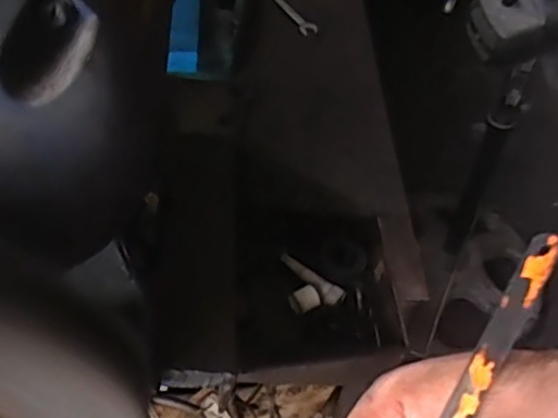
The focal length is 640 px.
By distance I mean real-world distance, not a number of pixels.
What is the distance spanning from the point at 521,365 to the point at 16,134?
0.570 ft

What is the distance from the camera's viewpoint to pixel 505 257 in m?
1.644

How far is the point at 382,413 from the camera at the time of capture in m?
0.225

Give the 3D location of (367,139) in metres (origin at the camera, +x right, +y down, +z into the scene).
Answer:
(0.106, -0.083, 0.766)

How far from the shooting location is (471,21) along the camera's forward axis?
102.4 cm

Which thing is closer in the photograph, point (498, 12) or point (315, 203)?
point (315, 203)

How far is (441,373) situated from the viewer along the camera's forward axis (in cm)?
22.1

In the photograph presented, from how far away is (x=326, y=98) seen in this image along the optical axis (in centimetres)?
79.8

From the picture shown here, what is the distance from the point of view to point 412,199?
1798 mm

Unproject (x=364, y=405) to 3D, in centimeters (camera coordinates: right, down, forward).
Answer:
(3.1, 6.9, 23.1)

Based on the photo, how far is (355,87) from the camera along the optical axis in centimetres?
82.7

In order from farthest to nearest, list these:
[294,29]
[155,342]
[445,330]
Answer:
1. [445,330]
2. [294,29]
3. [155,342]

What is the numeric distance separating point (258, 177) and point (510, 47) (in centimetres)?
74.0

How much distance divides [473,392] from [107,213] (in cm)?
13.1

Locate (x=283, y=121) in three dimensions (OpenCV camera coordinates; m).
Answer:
(0.005, -0.107, 0.774)

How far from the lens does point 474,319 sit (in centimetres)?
160.6

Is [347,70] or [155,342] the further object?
[347,70]

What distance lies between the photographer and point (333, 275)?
1.343 ft

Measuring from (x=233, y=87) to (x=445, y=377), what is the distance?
64.0 centimetres

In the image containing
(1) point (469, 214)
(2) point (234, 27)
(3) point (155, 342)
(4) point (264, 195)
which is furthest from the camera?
(1) point (469, 214)

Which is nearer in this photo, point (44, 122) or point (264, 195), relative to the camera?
point (44, 122)

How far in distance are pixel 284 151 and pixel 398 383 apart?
1.791 ft

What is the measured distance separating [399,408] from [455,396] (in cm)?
2.0
